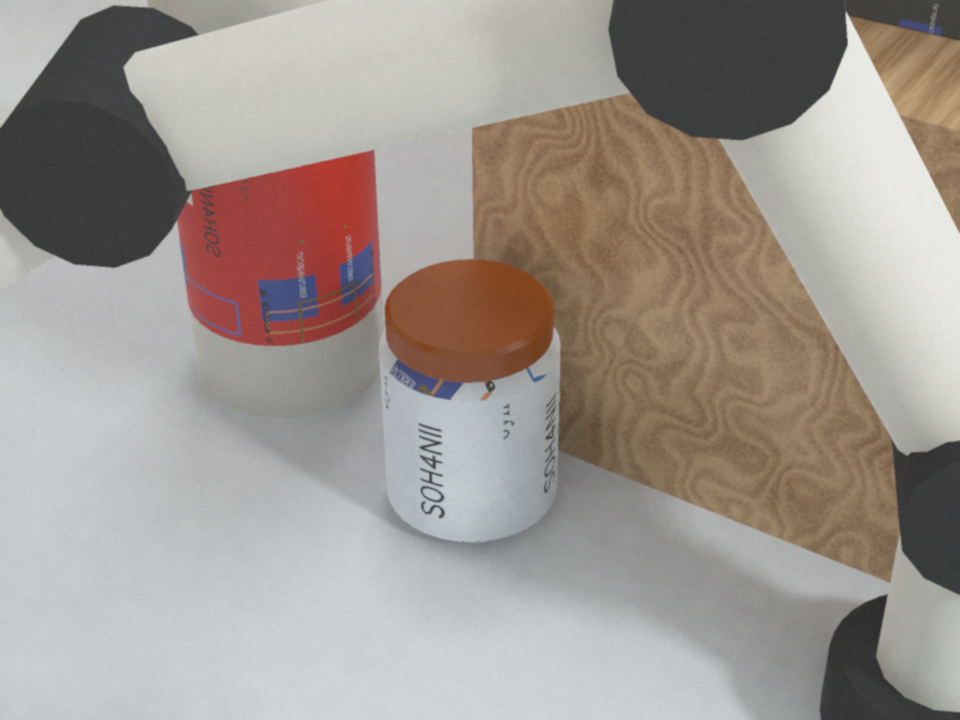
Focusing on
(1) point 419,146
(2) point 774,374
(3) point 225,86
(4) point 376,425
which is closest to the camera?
(3) point 225,86

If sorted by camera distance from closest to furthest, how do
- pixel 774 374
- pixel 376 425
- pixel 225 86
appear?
pixel 225 86
pixel 774 374
pixel 376 425

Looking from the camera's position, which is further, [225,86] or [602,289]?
[602,289]

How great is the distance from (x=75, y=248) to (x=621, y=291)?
0.23 metres

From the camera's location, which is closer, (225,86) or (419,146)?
(225,86)

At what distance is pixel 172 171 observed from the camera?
51.4 cm

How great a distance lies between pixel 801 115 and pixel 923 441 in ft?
0.41

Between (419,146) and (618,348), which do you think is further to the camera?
(419,146)

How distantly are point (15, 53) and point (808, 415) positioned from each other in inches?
24.06

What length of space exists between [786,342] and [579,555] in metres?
0.12

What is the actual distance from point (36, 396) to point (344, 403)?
0.464ft

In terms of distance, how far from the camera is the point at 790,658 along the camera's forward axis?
0.64m

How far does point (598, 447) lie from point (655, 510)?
1.49 inches

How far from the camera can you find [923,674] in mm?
570

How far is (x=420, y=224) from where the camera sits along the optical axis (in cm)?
88.8

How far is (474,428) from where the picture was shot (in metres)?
0.65

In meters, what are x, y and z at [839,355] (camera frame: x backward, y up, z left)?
(-0.629, 0.002, -0.133)

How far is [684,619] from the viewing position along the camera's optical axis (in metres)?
0.66

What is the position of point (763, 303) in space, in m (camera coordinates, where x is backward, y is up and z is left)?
(-0.636, 0.021, -0.106)

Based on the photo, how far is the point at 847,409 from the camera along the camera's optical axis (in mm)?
640

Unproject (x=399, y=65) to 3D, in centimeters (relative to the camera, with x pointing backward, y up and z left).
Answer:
(-47.3, 8.2, 2.2)

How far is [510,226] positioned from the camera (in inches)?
27.04

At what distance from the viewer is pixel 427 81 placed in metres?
0.47
